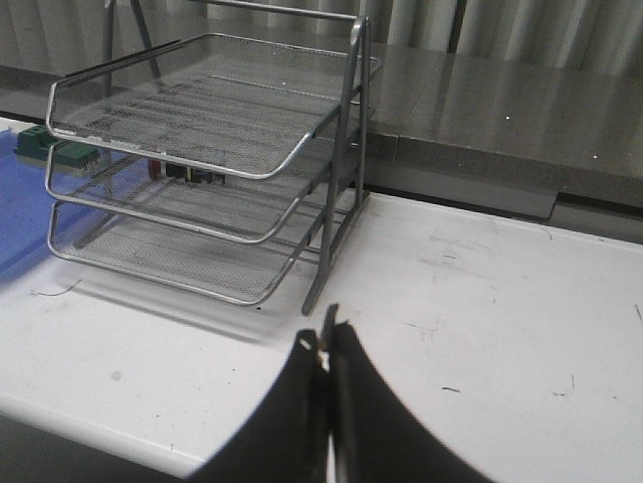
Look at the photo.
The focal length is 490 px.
1. The spot at (508, 279) or the spot at (632, 76): which one is nearer the camera? Format: JSON
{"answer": "spot at (508, 279)"}
2. Going by depth from the camera, is the rack seen at (202, 151) the nearer one relative to the spot at (610, 275)? Format: JSON
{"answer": true}
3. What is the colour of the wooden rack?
The rack is grey metal, not wooden.
4. I'd like the distance from the camera to the spot at (168, 413). [cm] Round it. Format: JSON
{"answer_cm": 40}
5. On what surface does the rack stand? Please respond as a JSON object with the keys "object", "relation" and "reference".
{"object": "rack", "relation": "on", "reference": "white table"}
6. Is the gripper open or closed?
The gripper appears to be closed.
7. Could you estimate how far the spot at (249, 165) is from the camera (cm)? Round it. Format: JSON
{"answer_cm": 44}
